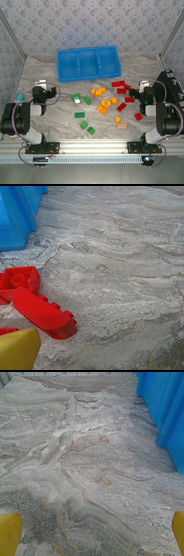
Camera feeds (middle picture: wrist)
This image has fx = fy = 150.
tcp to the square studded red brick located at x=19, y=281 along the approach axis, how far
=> 7.8 cm.
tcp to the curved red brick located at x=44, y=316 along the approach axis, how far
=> 3.1 cm.
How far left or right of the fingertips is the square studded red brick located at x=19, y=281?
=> Left 10.3 cm.
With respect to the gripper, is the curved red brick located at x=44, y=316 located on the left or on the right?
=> Left.
